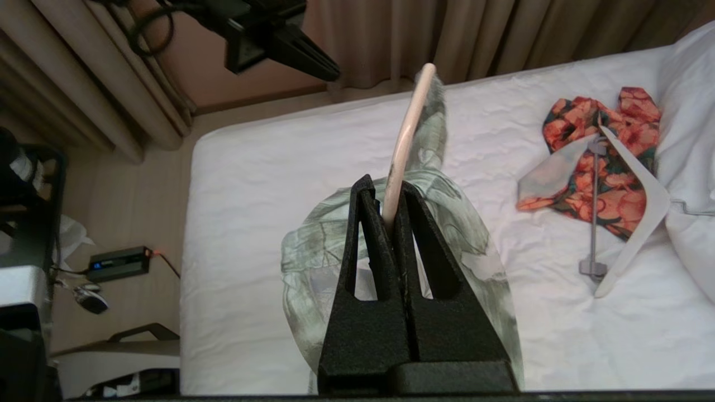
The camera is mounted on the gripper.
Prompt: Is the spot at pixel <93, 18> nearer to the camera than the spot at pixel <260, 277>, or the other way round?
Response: the spot at pixel <260, 277>

